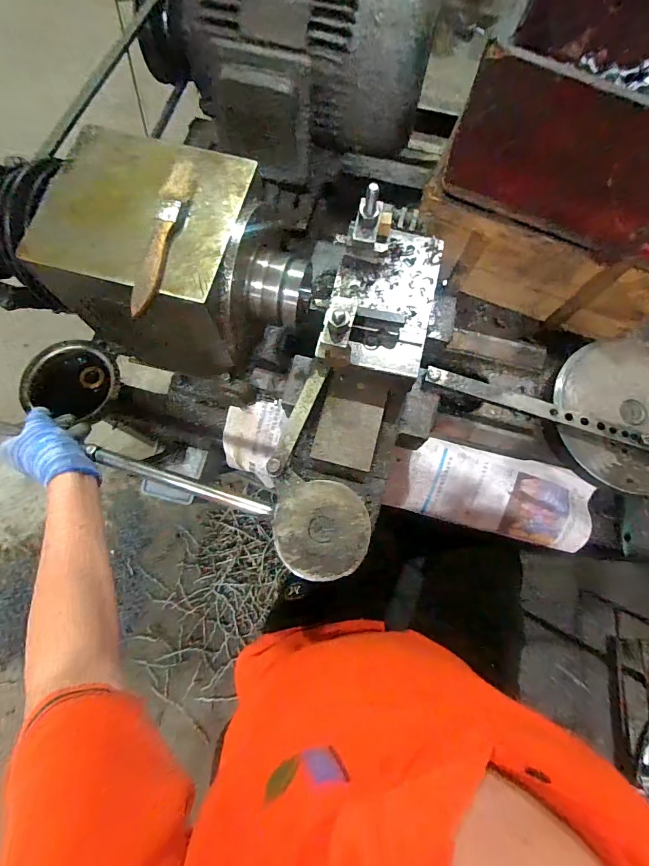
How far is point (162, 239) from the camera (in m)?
0.335
